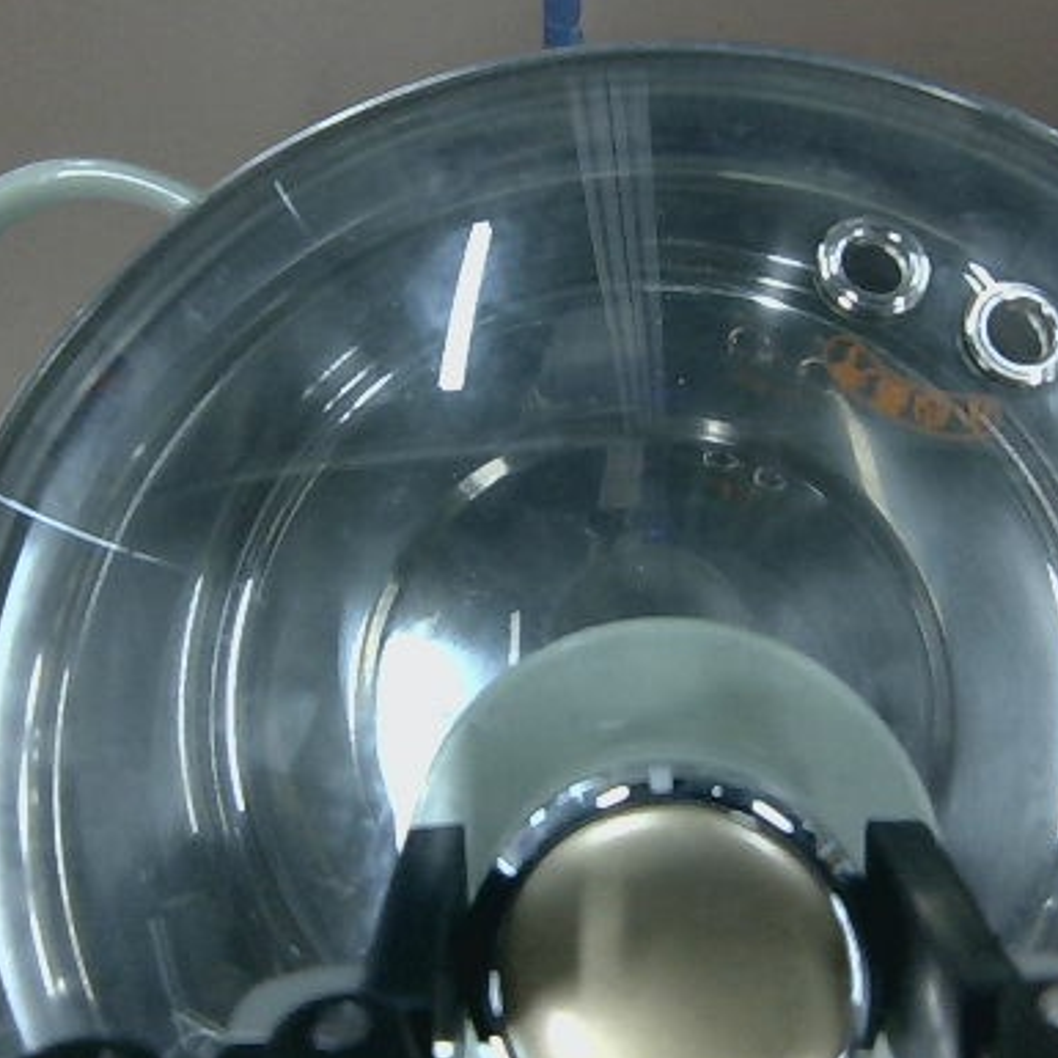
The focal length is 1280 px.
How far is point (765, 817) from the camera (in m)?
0.14
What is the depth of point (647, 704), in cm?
15.6
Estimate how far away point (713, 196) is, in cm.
21.0
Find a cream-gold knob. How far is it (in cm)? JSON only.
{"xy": [663, 968], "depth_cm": 13.3}
